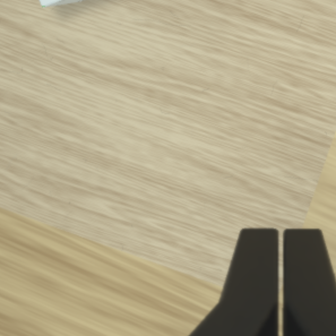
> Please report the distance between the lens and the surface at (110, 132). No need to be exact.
about 47 centimeters
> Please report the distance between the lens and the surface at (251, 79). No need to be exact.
about 43 centimeters
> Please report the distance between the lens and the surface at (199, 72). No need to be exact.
about 44 centimeters
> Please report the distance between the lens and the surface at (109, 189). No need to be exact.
about 49 centimeters
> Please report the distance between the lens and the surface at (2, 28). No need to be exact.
about 47 centimeters
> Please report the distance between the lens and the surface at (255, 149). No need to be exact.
about 44 centimeters
